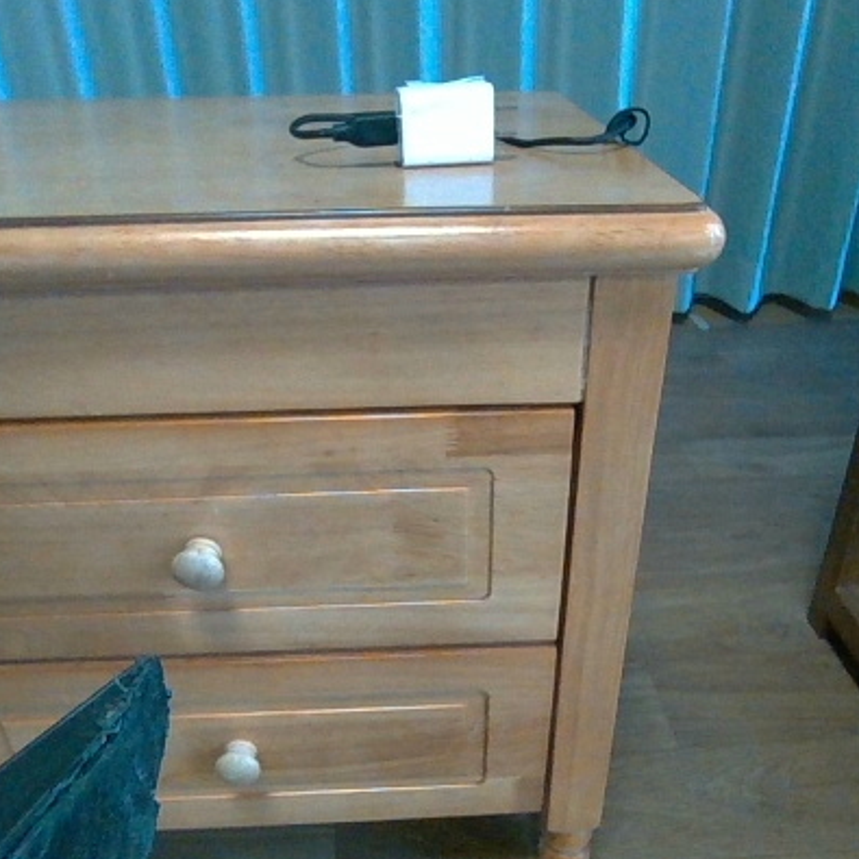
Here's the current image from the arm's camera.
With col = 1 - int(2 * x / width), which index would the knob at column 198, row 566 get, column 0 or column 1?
column 1
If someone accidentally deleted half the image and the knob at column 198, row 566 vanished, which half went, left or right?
left
